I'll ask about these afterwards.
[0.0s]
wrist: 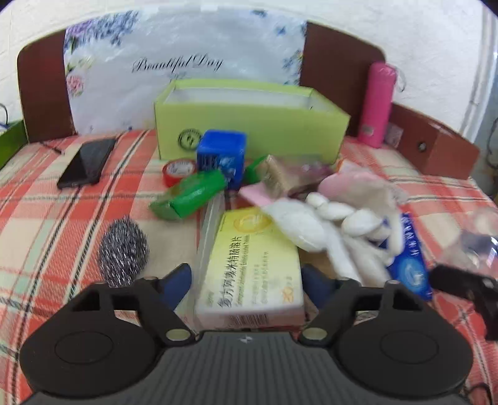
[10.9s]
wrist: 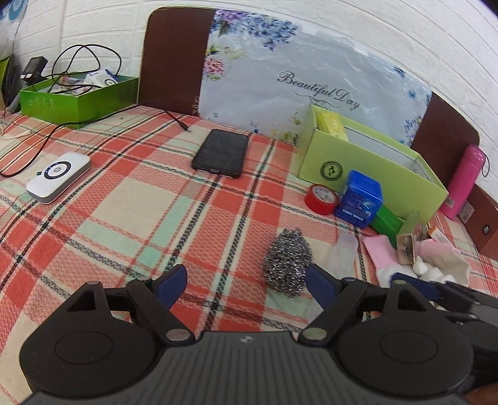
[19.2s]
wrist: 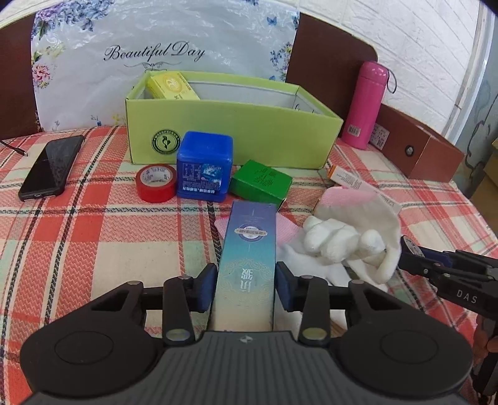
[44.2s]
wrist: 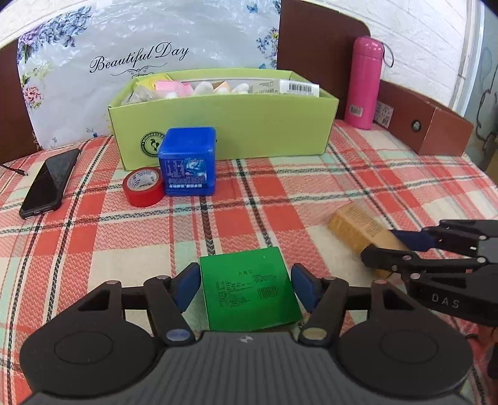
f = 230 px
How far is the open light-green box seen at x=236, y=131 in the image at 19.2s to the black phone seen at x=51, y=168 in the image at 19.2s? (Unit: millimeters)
253 mm

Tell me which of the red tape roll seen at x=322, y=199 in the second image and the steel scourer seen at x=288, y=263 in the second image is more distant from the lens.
the red tape roll

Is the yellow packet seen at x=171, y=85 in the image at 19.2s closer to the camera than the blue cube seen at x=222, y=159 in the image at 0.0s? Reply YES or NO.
NO

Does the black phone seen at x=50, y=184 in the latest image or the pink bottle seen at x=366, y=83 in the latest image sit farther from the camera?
the pink bottle

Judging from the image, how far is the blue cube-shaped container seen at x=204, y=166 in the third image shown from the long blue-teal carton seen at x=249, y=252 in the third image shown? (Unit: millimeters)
109 mm

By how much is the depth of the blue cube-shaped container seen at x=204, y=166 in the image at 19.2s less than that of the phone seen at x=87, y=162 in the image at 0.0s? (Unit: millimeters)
80 mm

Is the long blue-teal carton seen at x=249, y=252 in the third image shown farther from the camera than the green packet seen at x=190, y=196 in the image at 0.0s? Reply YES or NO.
NO

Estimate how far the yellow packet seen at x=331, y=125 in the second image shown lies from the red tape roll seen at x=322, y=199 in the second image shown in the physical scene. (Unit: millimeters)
172 mm

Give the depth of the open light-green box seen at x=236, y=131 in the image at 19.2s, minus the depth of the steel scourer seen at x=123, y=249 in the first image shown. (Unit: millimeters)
104 mm

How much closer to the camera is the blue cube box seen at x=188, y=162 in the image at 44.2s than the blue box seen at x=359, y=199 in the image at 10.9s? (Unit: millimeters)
73 mm

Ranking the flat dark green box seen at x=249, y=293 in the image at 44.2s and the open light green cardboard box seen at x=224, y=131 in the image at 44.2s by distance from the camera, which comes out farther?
the open light green cardboard box

